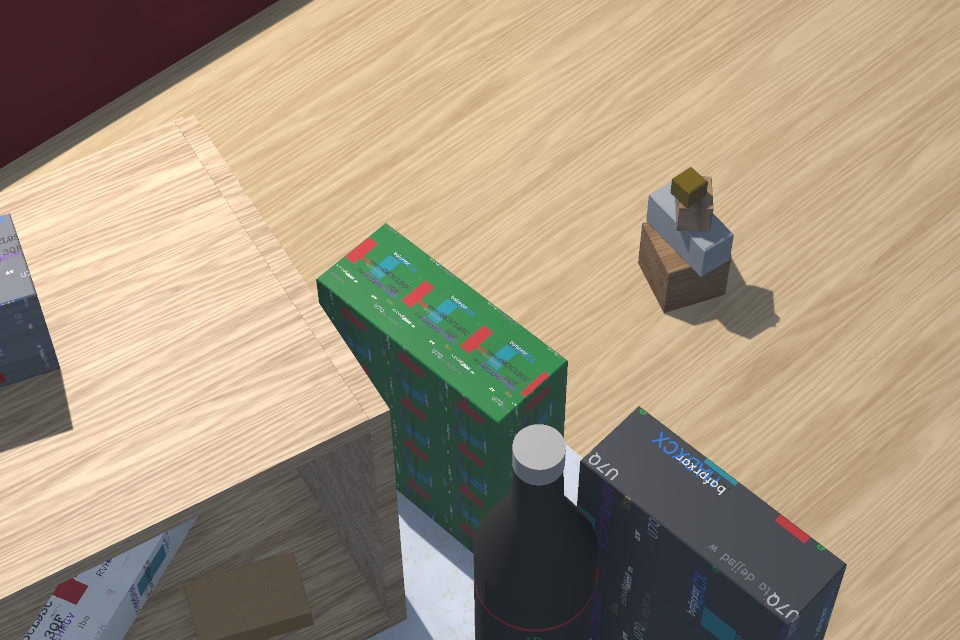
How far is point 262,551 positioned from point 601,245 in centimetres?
38.1

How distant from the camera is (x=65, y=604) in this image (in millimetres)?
1287

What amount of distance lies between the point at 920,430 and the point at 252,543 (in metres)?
0.50

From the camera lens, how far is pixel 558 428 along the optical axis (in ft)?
4.20

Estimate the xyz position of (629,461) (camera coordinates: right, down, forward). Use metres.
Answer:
(0.091, 0.086, 1.160)

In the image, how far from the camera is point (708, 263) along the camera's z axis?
4.712 feet

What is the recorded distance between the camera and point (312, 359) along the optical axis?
1139mm

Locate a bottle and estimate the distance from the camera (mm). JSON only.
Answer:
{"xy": [535, 551], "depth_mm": 1119}

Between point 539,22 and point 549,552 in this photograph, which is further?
point 539,22

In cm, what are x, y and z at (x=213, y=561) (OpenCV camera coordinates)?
(-18.9, 17.1, 135.1)

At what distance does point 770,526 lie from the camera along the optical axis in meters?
1.13

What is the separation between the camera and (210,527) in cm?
136.7

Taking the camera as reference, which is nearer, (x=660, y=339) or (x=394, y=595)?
(x=394, y=595)

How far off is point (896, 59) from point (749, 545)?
664 millimetres

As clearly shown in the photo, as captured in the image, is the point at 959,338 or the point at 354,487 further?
the point at 959,338

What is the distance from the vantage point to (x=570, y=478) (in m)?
1.40

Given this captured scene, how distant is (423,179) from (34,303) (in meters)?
0.54

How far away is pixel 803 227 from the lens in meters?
1.54
